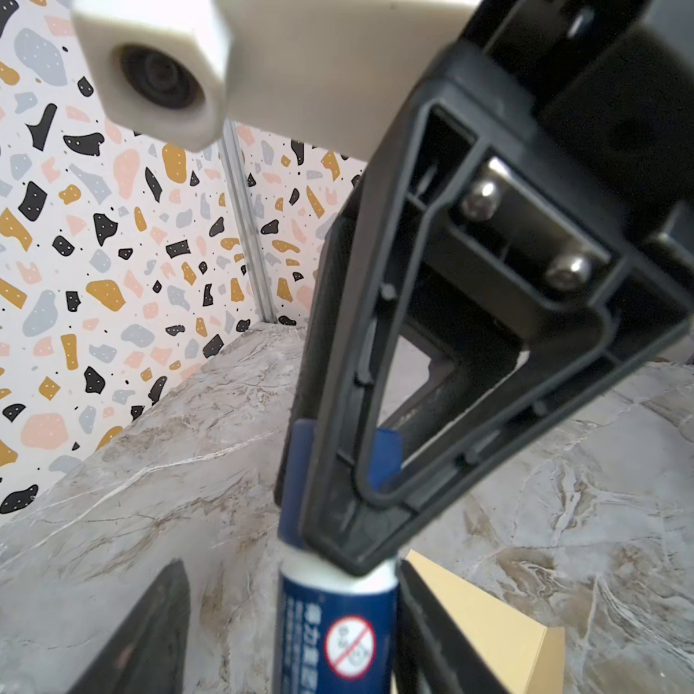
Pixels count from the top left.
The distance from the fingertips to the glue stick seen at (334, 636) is 2.3 centimetres.
